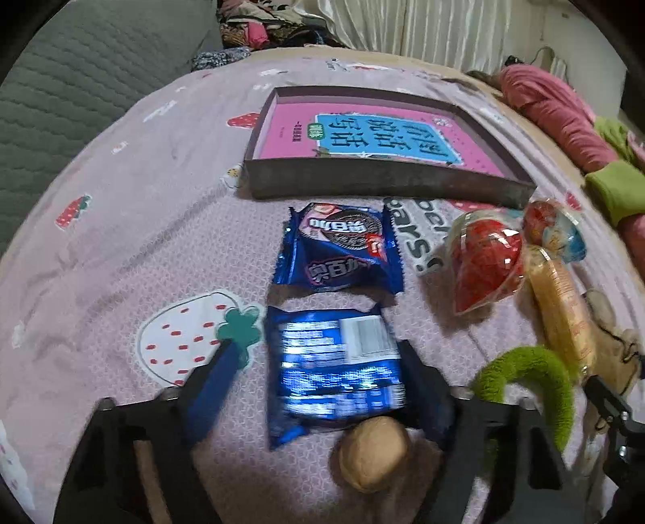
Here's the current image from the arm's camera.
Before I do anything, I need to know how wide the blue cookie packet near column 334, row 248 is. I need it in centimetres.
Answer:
roughly 6.9cm
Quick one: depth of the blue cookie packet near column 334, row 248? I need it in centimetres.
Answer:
roughly 13.1cm
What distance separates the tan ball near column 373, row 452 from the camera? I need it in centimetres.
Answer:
roughly 7.6cm
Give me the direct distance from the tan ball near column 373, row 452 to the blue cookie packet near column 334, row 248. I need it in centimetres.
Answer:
roughly 9.9cm
